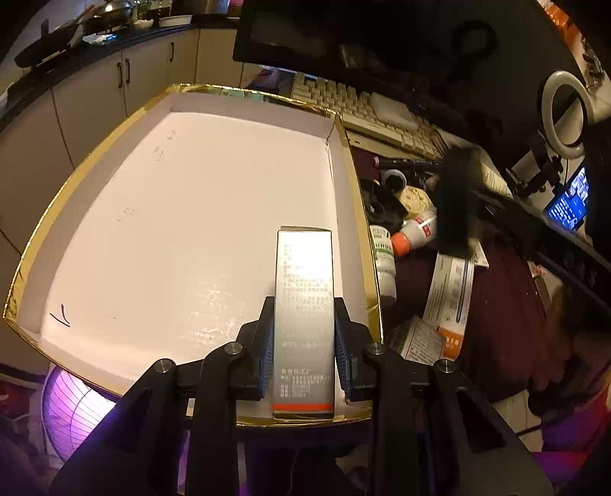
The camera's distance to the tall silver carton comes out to 0.103 m.
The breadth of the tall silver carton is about 0.027 m.
